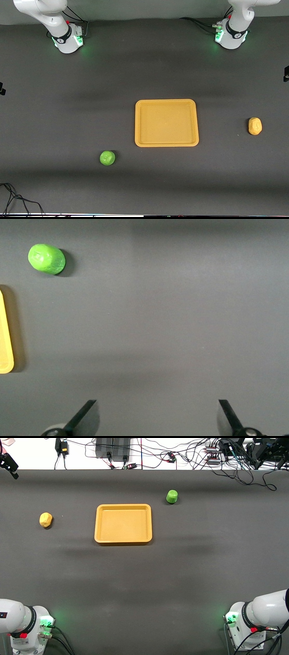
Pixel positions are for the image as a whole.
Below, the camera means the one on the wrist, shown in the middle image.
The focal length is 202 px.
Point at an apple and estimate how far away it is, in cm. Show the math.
Position in the image: (46, 258)
Edges: (42, 271), (51, 245)
Size in pixels = sqrt((51 - 42)^2 + (271 - 245)^2) = 28 px
Real size ≈ 7.1 cm
Depth = focal length * real size / size in pixels = 202 * 7.1 / 28 = 51.2 cm
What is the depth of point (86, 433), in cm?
12.8
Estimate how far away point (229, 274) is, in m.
0.554
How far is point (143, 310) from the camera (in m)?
0.575
